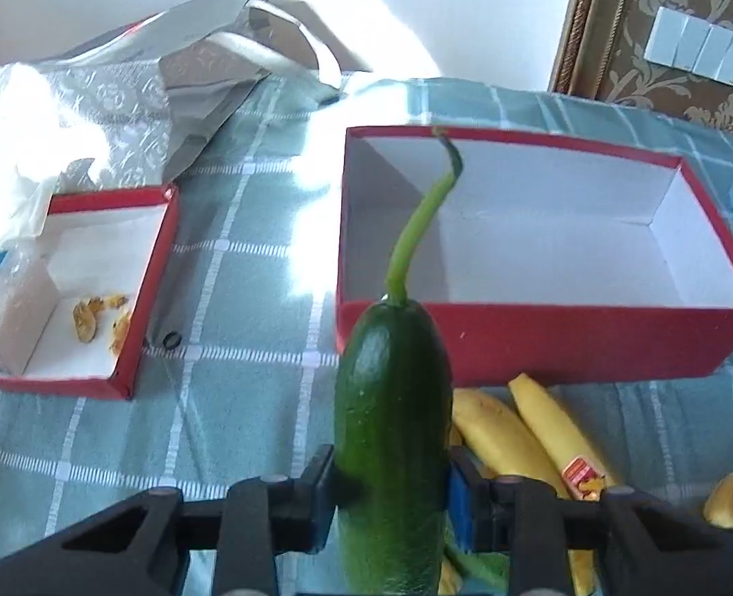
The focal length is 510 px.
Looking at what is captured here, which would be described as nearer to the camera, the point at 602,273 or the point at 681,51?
the point at 602,273

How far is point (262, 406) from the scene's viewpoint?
34.3 cm

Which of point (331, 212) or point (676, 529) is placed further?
point (331, 212)

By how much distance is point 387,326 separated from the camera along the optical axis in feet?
0.440

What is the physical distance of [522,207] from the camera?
0.452 metres

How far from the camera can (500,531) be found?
0.097 m

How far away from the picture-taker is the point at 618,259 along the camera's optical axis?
431 mm

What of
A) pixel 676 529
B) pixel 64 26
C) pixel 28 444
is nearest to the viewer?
pixel 676 529

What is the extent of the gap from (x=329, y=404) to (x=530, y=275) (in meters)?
0.200

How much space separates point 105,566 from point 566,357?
0.314 metres

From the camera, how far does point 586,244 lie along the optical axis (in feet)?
1.440

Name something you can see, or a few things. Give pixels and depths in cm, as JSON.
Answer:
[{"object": "smaller red box", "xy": [67, 280], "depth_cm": 40.4}]

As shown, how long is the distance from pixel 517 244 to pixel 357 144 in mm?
165

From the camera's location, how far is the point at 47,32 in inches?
26.42

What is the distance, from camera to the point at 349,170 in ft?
1.361

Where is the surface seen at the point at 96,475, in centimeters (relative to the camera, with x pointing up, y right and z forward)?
(-12.1, -19.3, 30.9)

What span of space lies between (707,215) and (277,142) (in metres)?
0.423

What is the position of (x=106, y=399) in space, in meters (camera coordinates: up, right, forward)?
(-0.073, -0.196, 0.343)
